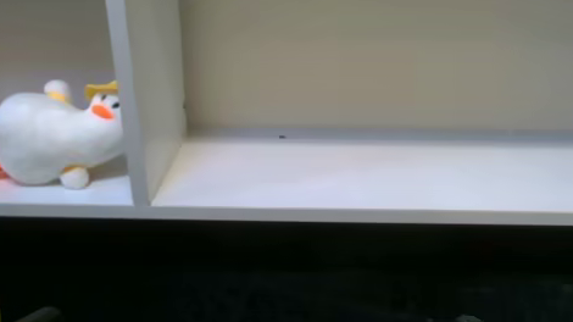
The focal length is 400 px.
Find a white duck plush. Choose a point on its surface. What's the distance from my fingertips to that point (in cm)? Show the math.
Where the fingertips would meet: pixel (258, 318), depth: about 9.9 cm
White duck plush: pixel (55, 140), depth: about 30.0 cm
Ahead = object depth - fingertip depth = 30.0 - 9.9 = 20.1 cm
Right of the fingertips: about -15.3 cm
Down from the fingertips: about -7.2 cm
Straight-line distance = sqrt(ahead^2 + right^2 + down^2) = sqrt(20.1^2 + (-15.3)^2 + (-7.2)^2) = 26.3 cm
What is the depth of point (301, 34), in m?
0.43
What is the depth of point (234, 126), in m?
0.47
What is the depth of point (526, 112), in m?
0.47
